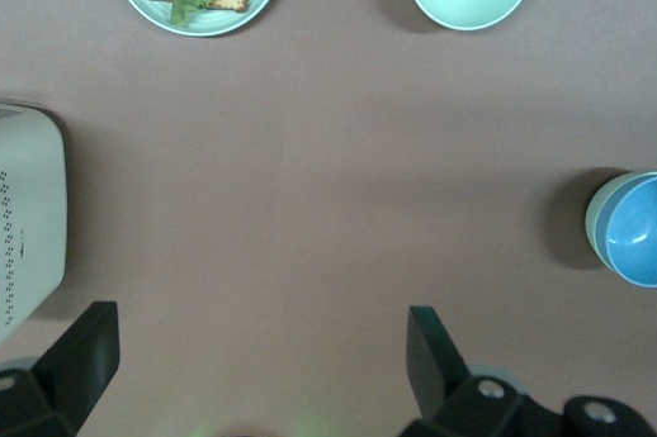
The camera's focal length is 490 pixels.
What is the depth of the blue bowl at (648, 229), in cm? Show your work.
Real size ~ 13.5 cm
Edge pixels: (640, 172), (640, 286)
Size in the image = 286 - 172 = 114 px
Depth = focal length * real size / size in the image = 490 * 13.5 / 114 = 58.0 cm
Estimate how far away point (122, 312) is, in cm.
66.4
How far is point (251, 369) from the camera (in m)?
0.678
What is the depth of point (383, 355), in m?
0.670
